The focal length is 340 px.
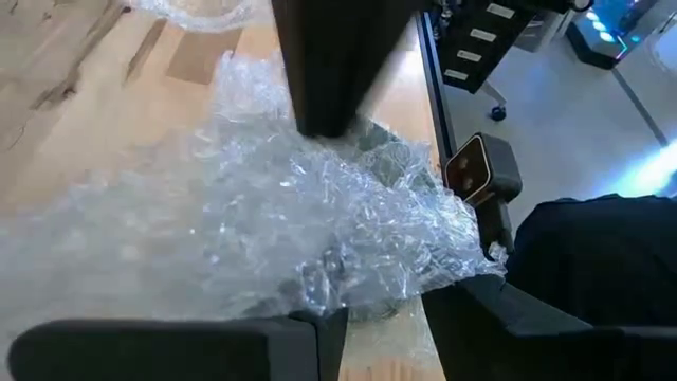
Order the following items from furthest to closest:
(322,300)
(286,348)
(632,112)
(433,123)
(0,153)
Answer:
(632,112), (433,123), (0,153), (322,300), (286,348)

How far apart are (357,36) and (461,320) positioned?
5.9cm

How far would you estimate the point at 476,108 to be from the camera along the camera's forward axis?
1.50m

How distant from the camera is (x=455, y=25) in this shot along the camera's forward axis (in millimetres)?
588

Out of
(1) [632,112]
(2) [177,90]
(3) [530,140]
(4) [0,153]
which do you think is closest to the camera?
(4) [0,153]

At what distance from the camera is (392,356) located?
197mm

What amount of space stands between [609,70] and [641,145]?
65.9cm

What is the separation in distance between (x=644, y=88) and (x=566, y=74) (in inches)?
24.08

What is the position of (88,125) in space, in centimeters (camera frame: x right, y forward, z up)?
(-16.4, 22.0, 4.4)

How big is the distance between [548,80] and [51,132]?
2.13m

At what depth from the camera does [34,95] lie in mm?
220

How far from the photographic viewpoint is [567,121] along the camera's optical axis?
5.409ft

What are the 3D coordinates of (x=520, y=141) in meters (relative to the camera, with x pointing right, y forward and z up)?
(0.771, 1.462, 0.226)

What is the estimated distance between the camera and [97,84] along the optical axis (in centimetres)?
23.9

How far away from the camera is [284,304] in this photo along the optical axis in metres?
0.07

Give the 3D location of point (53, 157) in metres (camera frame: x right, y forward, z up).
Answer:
(-0.173, 0.203, 0.022)

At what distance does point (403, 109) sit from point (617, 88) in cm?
235.4

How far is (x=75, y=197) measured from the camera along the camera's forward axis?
189mm

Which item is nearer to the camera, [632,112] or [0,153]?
[0,153]

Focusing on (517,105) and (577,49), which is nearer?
(517,105)

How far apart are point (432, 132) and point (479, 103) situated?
4.508 ft

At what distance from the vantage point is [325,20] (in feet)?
0.20
